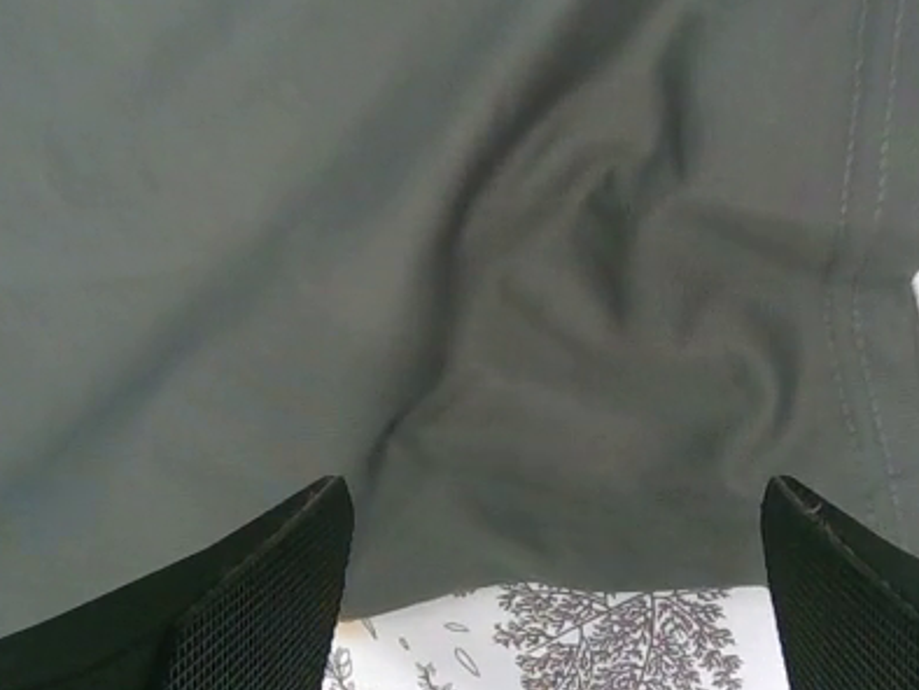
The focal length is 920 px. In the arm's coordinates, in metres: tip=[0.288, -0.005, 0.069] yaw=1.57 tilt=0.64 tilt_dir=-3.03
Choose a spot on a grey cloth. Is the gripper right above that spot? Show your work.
Grey cloth: at (472, 159)
Where the gripper would land: (580, 401)
Gap right in the picture ≈ -0.023 m
Gap up in the picture ≈ 0.053 m
Picture right, in the arm's axes = (cos(yaw), sin(yaw)) = (cos(1.57), sin(1.57)) = (0.001, 1.000)
Picture up, in the arm's axes = (-sin(yaw), cos(yaw)) = (-1.000, 0.001)
Move = gap right × picture right + gap up × picture up = -0.023 × (0.001, 1.000) + 0.053 × (-1.000, 0.001) = (-0.053, -0.023) m
Target = tip + move = (0.288, -0.005) + (-0.053, -0.023) = (0.235, -0.028) m
Length of the move = √((-0.053)² + (-0.023)²) = 0.058 m
Lined up (within 0.02 m)? 0.058 ≥ 0.02, so no
